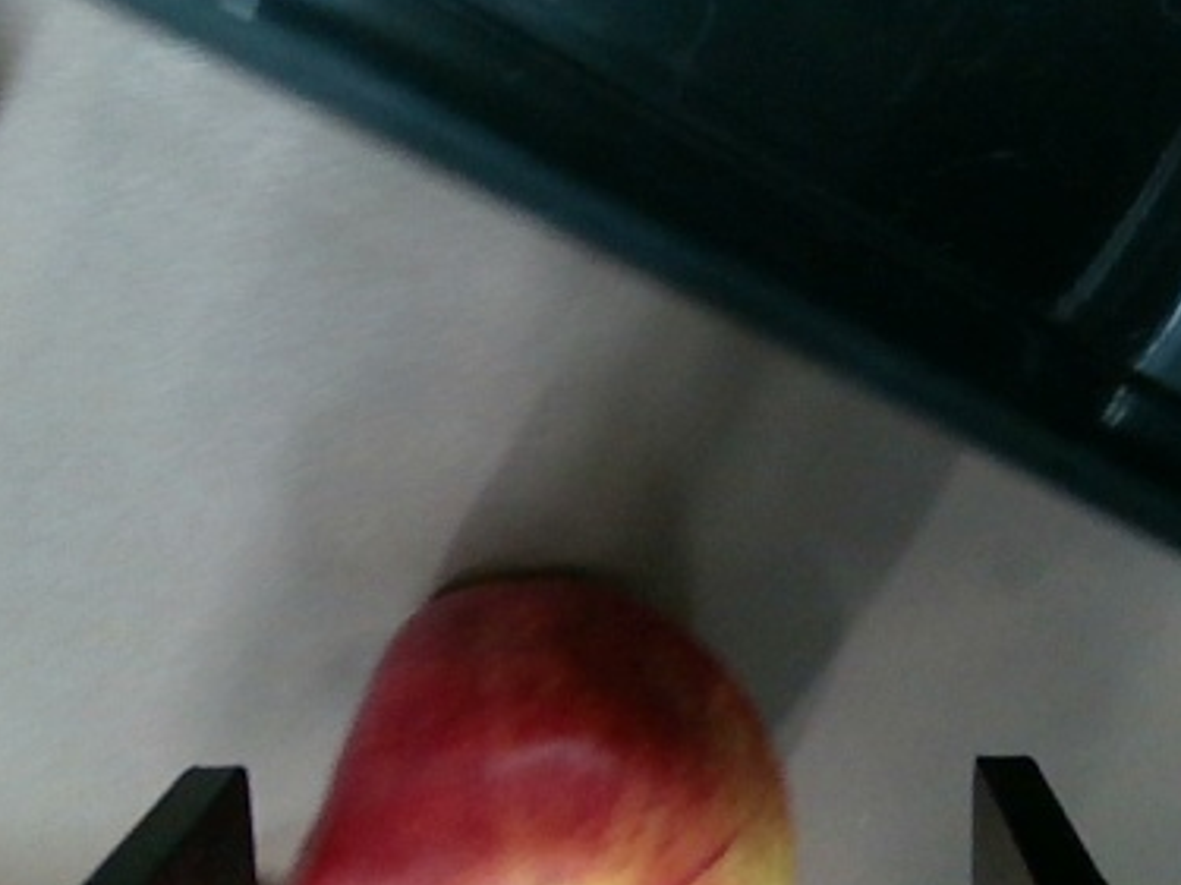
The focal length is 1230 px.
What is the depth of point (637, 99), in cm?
18.0
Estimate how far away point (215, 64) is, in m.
0.174
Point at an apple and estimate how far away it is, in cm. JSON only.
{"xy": [540, 836], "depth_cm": 14.2}
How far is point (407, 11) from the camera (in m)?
0.168
